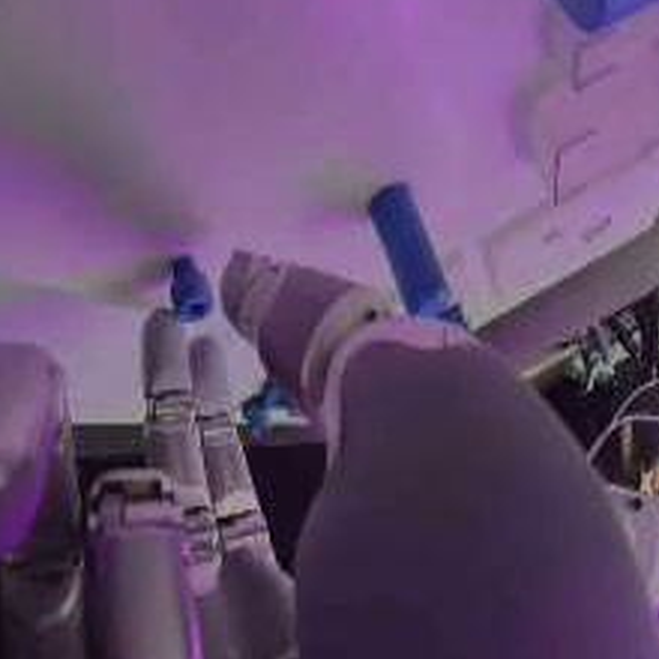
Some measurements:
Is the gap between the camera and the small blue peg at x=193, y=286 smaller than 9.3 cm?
No

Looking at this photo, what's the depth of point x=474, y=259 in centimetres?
Approximately 23.8 cm

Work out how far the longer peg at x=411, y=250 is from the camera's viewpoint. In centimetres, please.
Approximately 13.0 cm

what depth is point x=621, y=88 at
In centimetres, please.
Approximately 12.4 cm

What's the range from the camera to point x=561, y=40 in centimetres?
Approximately 11.4 cm

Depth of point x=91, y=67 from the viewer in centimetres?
Approximately 7.7 cm

